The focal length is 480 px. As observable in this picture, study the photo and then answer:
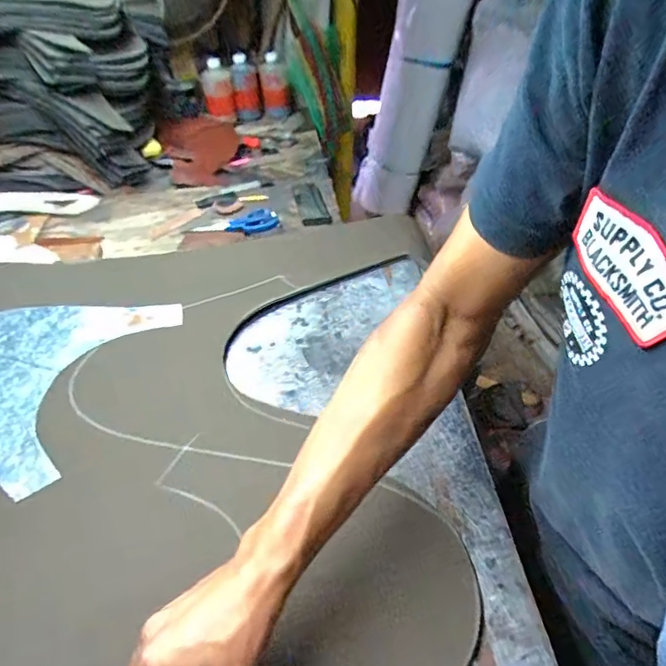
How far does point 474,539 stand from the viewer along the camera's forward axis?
0.439 metres

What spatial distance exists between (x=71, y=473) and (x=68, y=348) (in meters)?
0.192

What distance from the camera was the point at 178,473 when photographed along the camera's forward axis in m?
0.500

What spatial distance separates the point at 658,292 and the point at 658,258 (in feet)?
0.054

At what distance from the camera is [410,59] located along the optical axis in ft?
7.286

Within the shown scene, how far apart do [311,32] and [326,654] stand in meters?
1.344

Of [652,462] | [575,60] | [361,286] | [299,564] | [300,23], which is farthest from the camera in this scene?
[300,23]

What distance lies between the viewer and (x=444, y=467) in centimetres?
49.3

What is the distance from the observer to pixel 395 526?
17.74 inches

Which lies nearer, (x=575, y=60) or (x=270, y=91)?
(x=575, y=60)

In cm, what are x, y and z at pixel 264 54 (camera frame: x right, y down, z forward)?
(-17.3, -70.6, 121.5)

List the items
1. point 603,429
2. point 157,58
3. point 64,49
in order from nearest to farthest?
1. point 603,429
2. point 64,49
3. point 157,58

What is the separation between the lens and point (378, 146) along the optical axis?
2432 millimetres

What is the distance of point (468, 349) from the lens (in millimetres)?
371

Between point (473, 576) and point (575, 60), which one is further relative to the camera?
point (473, 576)

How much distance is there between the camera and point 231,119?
49.17 inches

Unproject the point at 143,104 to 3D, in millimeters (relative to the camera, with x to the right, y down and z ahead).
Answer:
(-412, -496, 1039)

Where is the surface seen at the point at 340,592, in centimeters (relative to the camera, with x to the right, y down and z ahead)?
(0.6, 22.5, 41.5)

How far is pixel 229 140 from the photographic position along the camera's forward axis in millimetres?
1170

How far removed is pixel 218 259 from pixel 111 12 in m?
0.528

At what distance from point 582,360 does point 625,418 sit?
1.57 inches

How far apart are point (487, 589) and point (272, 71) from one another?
1263 millimetres

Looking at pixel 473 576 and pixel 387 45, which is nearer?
pixel 473 576
